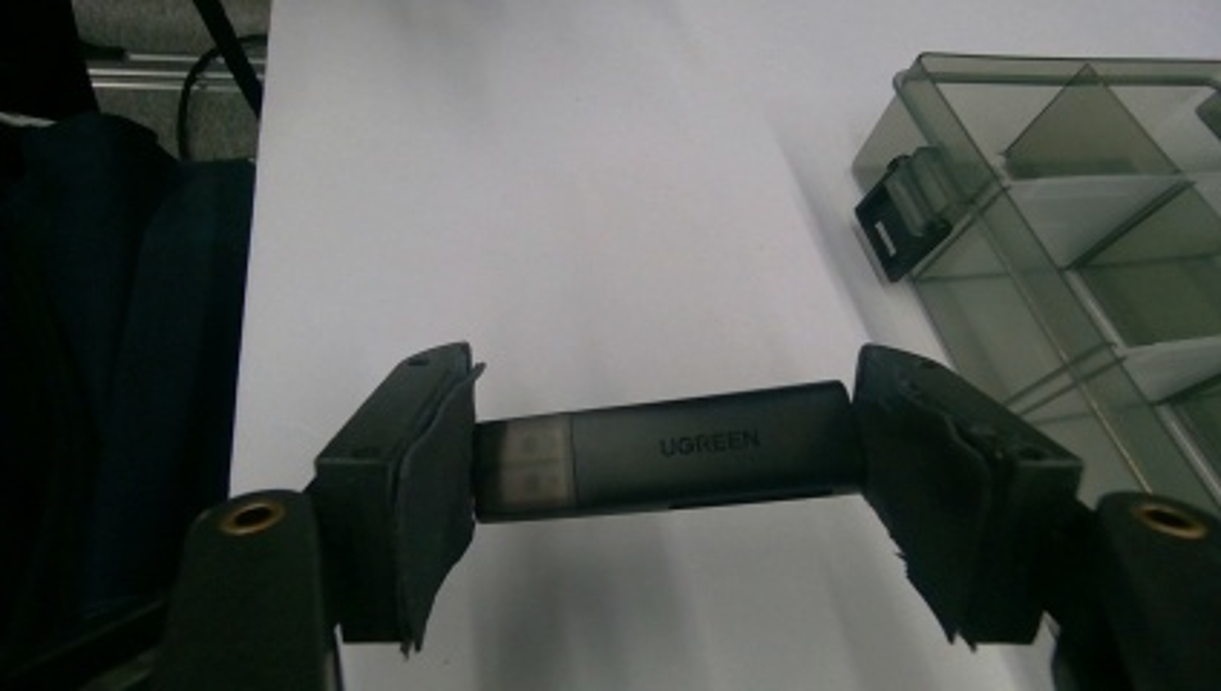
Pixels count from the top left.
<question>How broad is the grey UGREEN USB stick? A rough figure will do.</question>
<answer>approximately 14 mm</answer>
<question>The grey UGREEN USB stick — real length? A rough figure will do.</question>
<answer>approximately 52 mm</answer>
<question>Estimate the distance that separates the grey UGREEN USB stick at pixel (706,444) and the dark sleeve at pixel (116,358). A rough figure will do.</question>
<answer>approximately 208 mm</answer>
